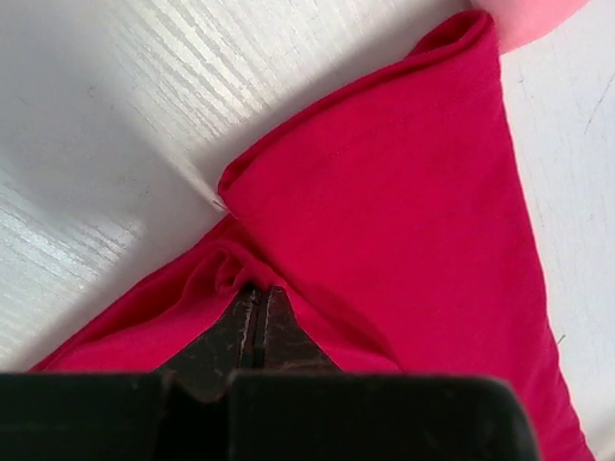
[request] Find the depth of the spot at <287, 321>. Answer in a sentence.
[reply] In this image, the depth of the spot at <287, 321> is roughly 10.8 cm.
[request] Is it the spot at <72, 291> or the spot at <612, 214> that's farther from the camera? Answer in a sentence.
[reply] Between the spot at <72, 291> and the spot at <612, 214>, the one lying at greater depth is the spot at <612, 214>.
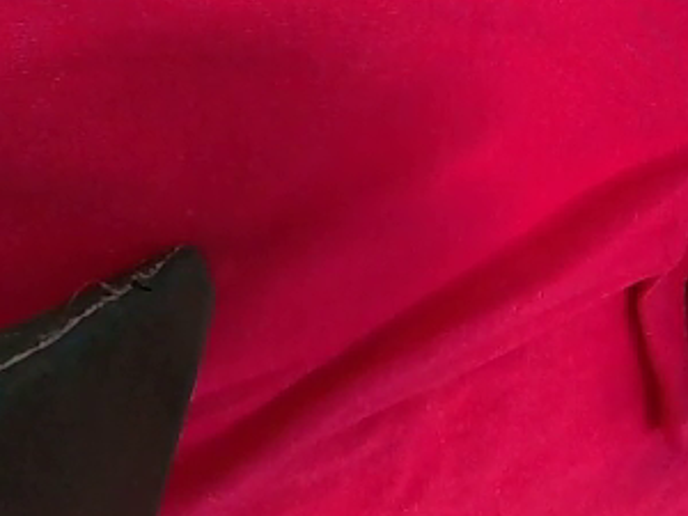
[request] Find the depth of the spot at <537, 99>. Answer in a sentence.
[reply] In this image, the depth of the spot at <537, 99> is roughly 17.9 cm.
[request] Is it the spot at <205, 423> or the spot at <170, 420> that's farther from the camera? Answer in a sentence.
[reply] Between the spot at <205, 423> and the spot at <170, 420>, the one lying at greater depth is the spot at <205, 423>.
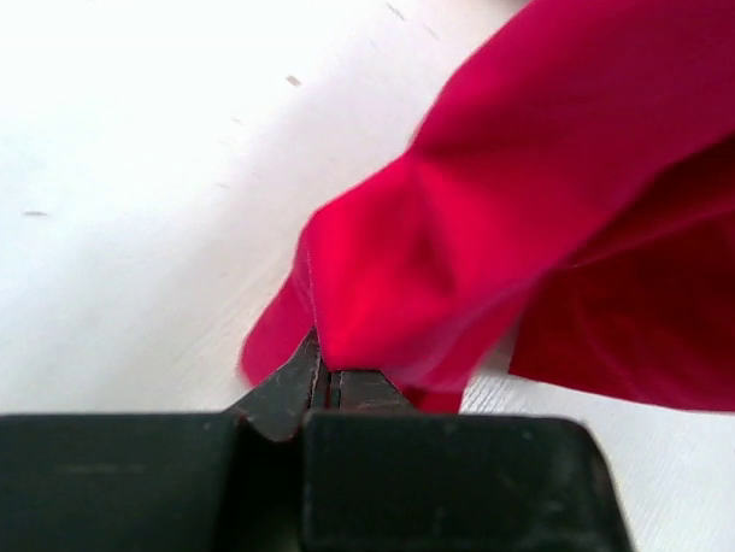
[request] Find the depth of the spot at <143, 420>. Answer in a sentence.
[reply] In this image, the depth of the spot at <143, 420> is roughly 3.4 cm.
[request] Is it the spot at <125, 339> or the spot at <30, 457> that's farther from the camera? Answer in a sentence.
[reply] Between the spot at <125, 339> and the spot at <30, 457>, the one lying at greater depth is the spot at <125, 339>.
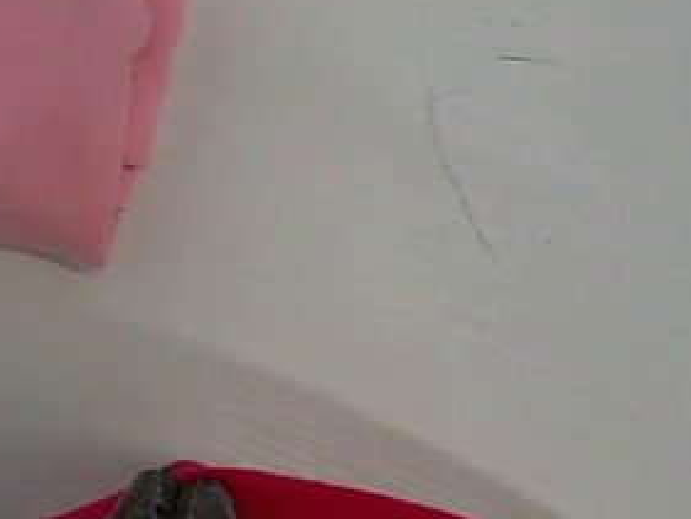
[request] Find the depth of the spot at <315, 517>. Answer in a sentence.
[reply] In this image, the depth of the spot at <315, 517> is roughly 19.2 cm.
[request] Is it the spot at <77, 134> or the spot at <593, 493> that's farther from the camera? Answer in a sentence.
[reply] Between the spot at <77, 134> and the spot at <593, 493>, the one lying at greater depth is the spot at <593, 493>.
